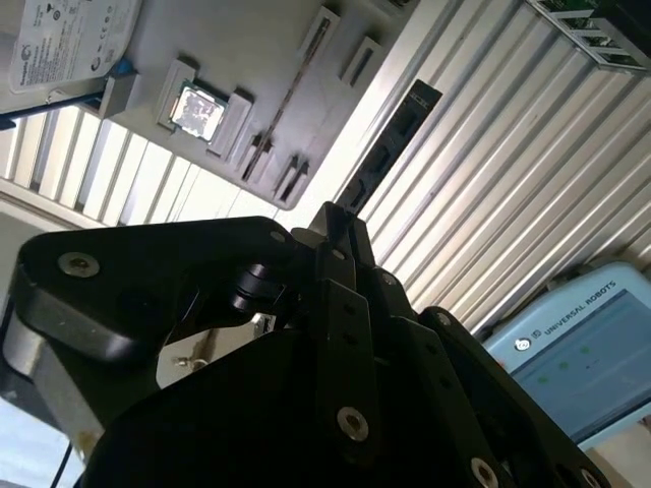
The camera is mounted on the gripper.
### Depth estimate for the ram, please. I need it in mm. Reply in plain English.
The ram is at a depth of 138 mm.

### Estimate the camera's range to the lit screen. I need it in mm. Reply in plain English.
The z-distance from the camera to the lit screen is 418 mm.

